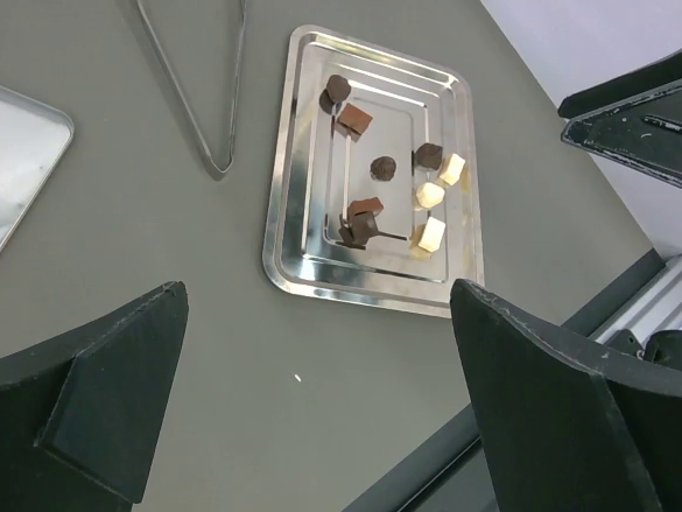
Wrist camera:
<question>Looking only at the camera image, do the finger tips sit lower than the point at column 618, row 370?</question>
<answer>No.</answer>
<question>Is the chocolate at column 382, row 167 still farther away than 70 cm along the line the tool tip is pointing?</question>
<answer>No</answer>
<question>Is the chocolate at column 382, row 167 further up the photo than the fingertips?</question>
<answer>Yes.</answer>
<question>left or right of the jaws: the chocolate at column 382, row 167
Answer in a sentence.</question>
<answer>In the photo, the chocolate at column 382, row 167 is found to the right of the gripper.</answer>
